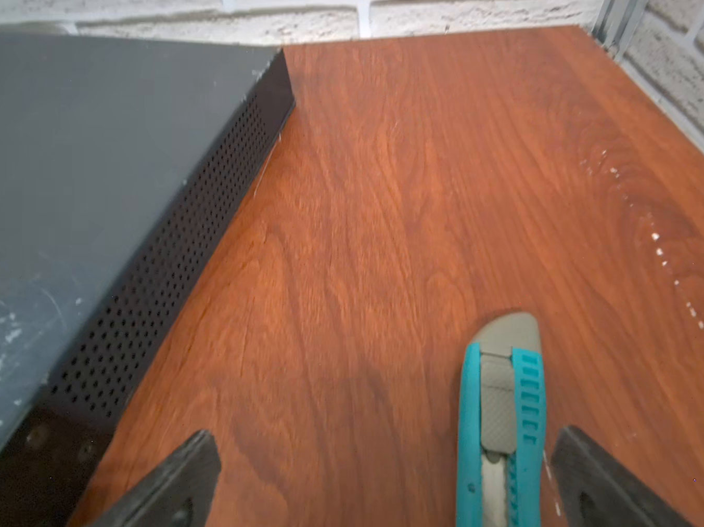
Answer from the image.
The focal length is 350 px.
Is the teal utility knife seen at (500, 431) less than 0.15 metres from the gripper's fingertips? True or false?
true

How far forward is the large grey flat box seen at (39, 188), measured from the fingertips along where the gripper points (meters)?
about 0.106 metres

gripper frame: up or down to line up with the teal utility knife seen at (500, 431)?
down

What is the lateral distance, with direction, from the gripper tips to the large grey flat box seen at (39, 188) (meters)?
left by 0.178 metres

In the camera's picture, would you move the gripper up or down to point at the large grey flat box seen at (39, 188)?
up

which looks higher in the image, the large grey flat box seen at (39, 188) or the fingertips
the large grey flat box seen at (39, 188)

